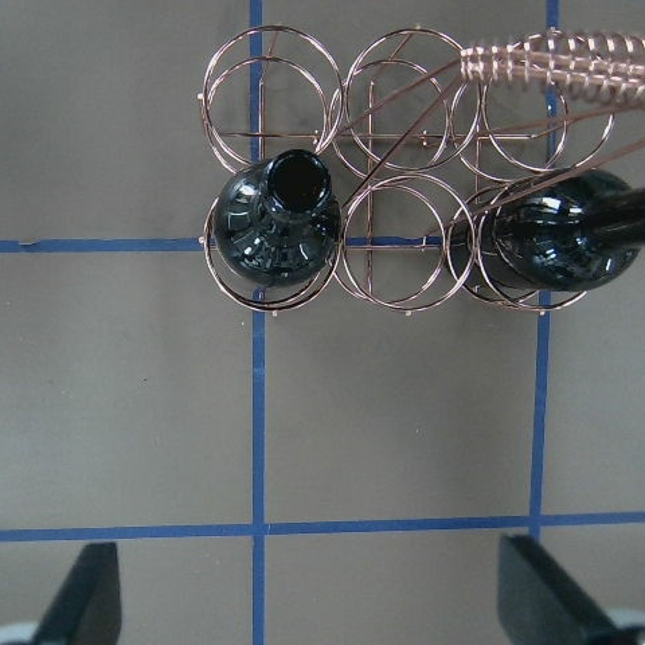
Distance between end-effector fingertips and the basket at 405,93? A rough figure will do. Around 43 centimetres
